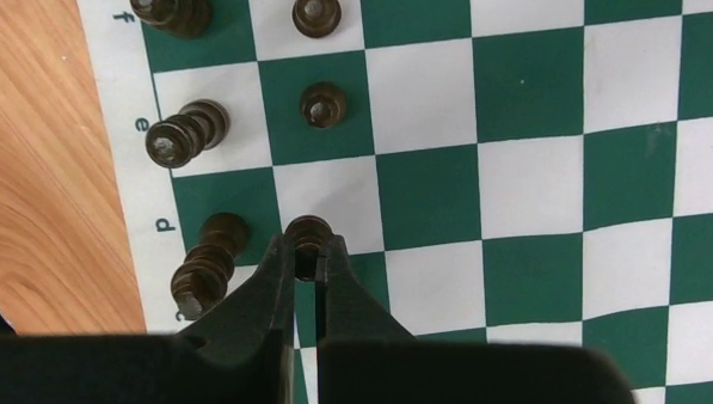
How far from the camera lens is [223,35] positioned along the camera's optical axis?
17.0 centimetres

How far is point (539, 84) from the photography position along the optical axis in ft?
0.595

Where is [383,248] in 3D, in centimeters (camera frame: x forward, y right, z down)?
(19.5, 1.0, 1.7)

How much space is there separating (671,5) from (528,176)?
0.245 feet

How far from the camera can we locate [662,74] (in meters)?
0.184

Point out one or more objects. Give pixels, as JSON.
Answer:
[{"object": "dark pawn", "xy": [309, 234]}]

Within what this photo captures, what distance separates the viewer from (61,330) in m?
0.198

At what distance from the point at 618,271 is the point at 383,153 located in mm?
104

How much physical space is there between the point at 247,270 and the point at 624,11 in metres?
0.162

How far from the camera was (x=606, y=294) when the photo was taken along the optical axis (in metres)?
0.207

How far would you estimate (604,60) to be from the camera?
18.1 cm

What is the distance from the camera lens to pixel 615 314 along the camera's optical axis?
21.0 cm

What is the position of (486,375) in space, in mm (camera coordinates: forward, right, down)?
(33, 8, 11)

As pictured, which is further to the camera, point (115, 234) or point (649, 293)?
point (649, 293)

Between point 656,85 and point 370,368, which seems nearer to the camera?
point 370,368

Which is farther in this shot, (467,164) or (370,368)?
(467,164)

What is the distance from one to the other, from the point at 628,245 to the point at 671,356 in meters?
0.055

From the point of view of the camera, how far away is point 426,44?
0.175 meters
